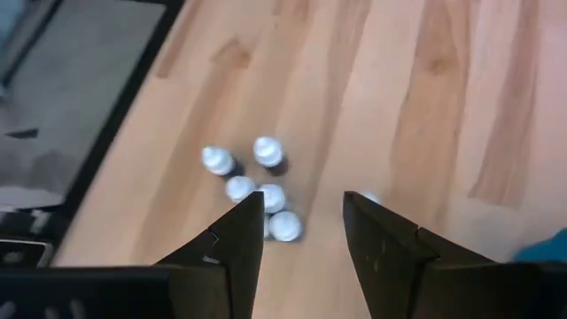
Printing this photo line by line beginning at the top, would the cap located at (x=286, y=229) start printing earlier than the small white-capped bottle located at (x=221, y=164)?
Answer: no
If the photo is revealed on screen with an upward wipe, which of the small white-capped bottle located at (x=221, y=164) or the cap located at (x=286, y=229) shows up first?
Answer: the cap
